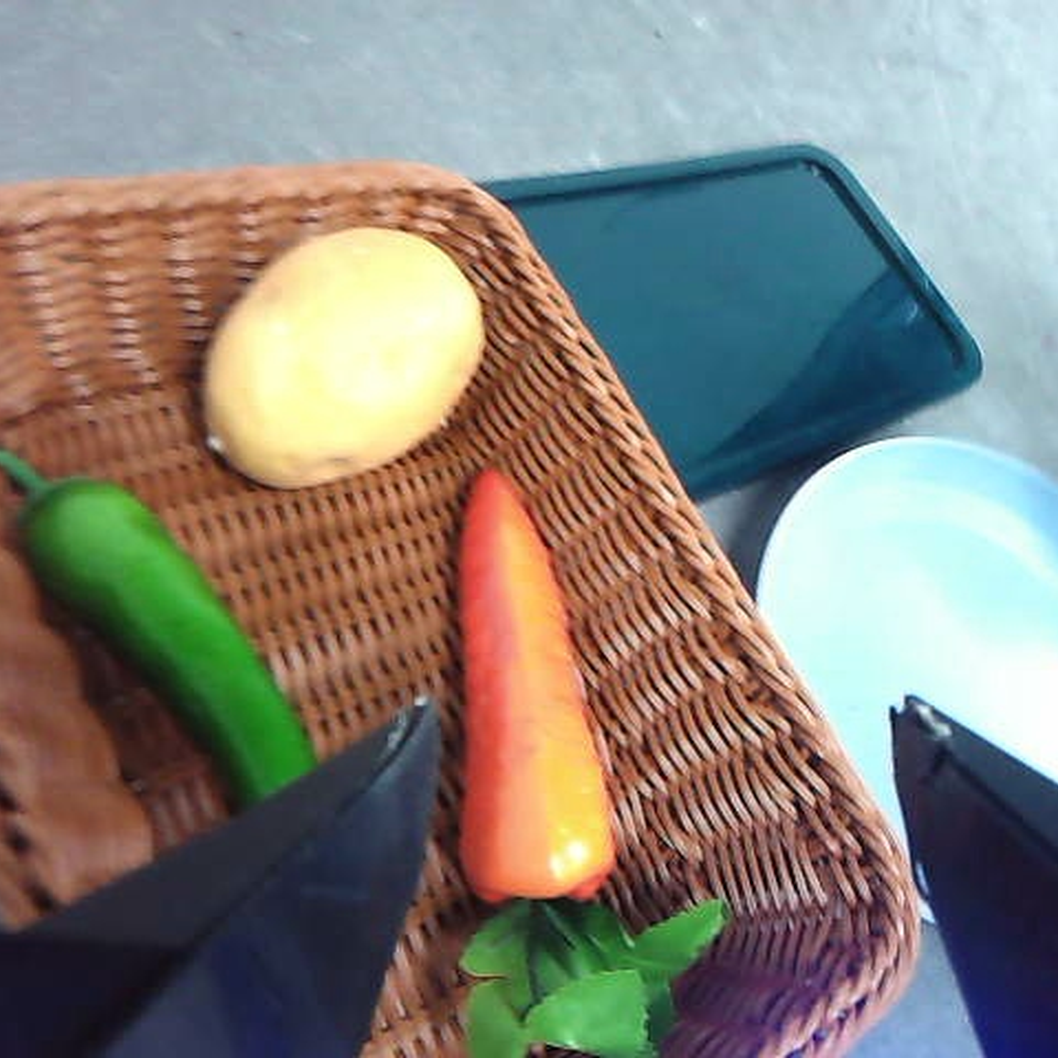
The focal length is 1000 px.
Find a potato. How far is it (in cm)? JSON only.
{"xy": [344, 351], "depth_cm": 27.8}
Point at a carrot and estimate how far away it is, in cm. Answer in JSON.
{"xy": [530, 697], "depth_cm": 27.9}
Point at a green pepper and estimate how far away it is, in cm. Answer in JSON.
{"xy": [157, 624], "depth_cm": 25.0}
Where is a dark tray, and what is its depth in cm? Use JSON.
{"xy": [719, 296], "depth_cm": 46.2}
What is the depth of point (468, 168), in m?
0.43
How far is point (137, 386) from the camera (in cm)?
31.3
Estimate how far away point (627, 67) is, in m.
0.52
